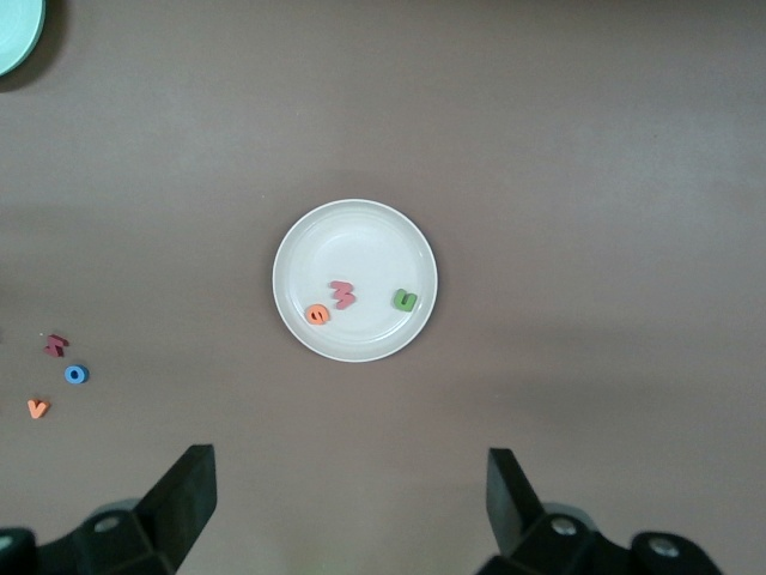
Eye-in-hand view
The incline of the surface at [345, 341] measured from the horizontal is 18°.
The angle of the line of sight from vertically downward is 9°.
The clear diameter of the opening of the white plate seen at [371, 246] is 7 in.
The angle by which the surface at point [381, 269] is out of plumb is 88°.
